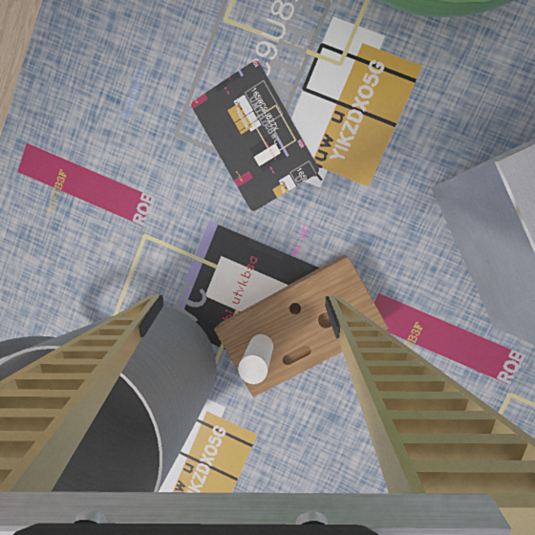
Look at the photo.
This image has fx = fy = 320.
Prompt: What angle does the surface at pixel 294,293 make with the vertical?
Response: about 89°

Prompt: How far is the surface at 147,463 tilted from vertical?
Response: about 1°

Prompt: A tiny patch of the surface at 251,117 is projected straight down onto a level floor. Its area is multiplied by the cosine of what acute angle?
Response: about 0°

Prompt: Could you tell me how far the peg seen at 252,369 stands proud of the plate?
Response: about 0.039 m

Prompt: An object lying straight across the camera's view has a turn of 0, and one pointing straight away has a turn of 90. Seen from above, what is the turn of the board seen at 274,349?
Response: about 30°

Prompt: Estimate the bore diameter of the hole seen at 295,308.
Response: about 0.008 m

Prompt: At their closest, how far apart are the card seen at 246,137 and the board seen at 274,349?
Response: about 0.056 m

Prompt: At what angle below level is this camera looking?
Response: about 83°

